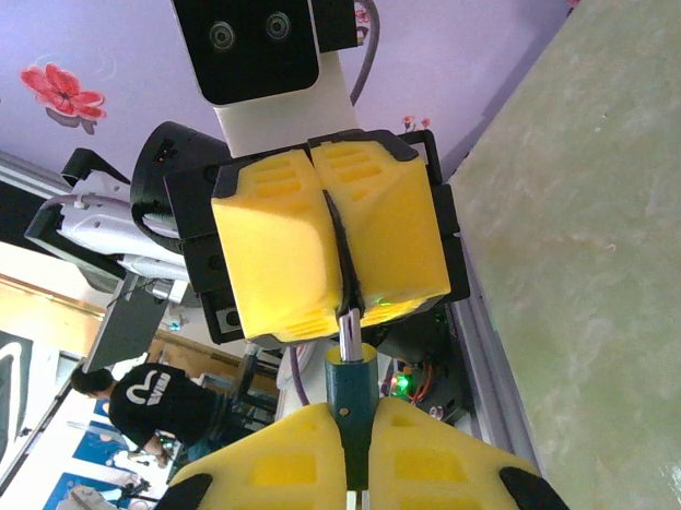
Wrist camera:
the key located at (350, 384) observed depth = 3.1 in
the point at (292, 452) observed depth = 2.7 in
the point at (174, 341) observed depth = 137.6 in
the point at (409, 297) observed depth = 3.4 in
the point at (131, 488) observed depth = 113.1 in
